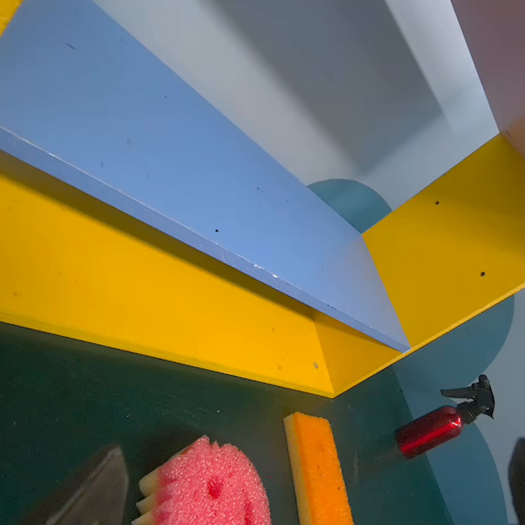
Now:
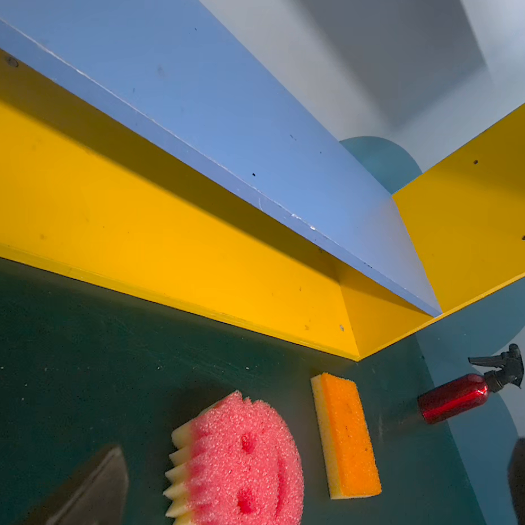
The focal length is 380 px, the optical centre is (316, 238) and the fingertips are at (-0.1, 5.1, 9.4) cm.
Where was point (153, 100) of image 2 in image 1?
[120, 172]
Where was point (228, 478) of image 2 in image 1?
[193, 524]
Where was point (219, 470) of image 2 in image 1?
[185, 516]
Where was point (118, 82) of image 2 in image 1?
[87, 160]
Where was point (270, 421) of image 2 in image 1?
[238, 464]
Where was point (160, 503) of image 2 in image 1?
out of view
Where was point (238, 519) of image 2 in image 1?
out of view
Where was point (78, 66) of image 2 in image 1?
[50, 150]
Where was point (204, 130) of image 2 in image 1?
[169, 194]
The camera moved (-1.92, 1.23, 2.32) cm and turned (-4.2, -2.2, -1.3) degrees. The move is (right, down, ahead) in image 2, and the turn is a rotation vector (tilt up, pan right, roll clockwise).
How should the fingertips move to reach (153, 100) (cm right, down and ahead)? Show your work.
Same point in image 1: (120, 172)
Lens distortion: small, but non-square pixels can throw off triangulation
Depth by eye ≈ 20.0 cm
Right of the camera ≈ -8.6 cm
Down from the camera ≈ -6.8 cm
Offset = (right, down, depth) - fingertips = (-8.6, -6.8, 20.0) - (-0.1, 5.1, 9.4) = (-8.5, -11.9, 10.6) cm
Between the fingers? no
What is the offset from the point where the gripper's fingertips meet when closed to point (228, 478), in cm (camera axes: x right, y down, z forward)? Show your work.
Same point in image 1: (193, 524)
Lens distortion: small
Without the rotation = (193, 524) rotated by (4.2, 2.2, 1.3) degrees = (209, 477)
Shift in x = 209 - 228 = -19 px
Pixels from centre = 209 - 316 = -107 px
Depth = (focal length · move right - pixels from centre · move ahead) / shift = (380 · (-1.92) - (-107) · 2.32) / (-19) = (-729.6 - (-248.24)) / (-19) = -481.36 / (-19) = 25.3 cm
Right of the camera ≈ -5.9 cm
Down from the camera ≈ 14.8 cm
Offset = (right, down, depth) - fingertips = (-5.9, 14.8, 25.3) - (-0.1, 5.1, 9.4) = (-5.8, 9.7, 15.9) cm
Between the fingers? no
